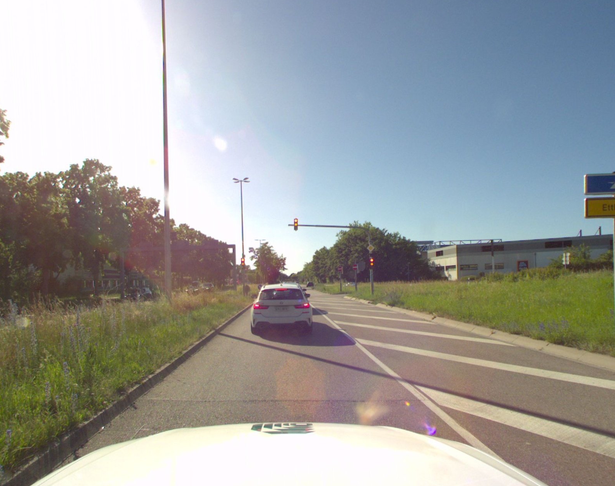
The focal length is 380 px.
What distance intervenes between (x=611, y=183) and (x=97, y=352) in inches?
406

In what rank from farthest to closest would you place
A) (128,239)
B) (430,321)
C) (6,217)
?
(128,239)
(6,217)
(430,321)

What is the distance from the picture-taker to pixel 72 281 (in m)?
50.5

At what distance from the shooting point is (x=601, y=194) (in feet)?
28.1

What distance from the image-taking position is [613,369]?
6.47 meters

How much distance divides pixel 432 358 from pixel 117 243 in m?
44.7

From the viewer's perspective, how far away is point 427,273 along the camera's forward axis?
78.9 meters

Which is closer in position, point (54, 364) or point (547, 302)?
point (54, 364)

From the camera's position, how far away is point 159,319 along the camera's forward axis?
10.4 metres

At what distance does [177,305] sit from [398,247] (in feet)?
233

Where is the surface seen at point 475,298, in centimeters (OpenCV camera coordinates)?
(719, 242, 1678)

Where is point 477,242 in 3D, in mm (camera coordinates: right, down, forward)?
(35076, 303, 81926)

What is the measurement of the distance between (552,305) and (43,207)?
125 feet

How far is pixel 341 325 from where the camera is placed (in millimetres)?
12785

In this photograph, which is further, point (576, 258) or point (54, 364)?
point (576, 258)

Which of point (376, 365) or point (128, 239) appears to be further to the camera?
point (128, 239)

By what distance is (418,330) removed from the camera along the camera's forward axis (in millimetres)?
11451

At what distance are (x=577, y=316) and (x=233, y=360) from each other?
843 cm

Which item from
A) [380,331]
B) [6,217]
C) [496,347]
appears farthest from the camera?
[6,217]

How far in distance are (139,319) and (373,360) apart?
6.18m

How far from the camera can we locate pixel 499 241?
80.2 meters

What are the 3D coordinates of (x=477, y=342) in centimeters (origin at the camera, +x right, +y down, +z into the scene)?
(403, 237, 917)

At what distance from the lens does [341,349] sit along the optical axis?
8.26 m
